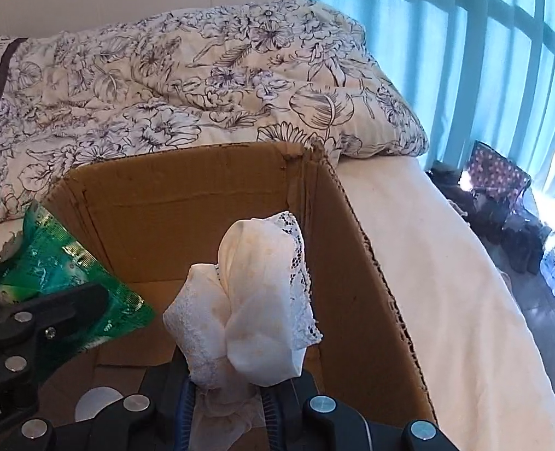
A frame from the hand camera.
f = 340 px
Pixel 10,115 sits 63.5 cm from the camera.
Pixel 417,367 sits 12.2 cm from the camera.
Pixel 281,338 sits 8.6 cm from the camera.
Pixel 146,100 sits 58.1 cm from the camera.
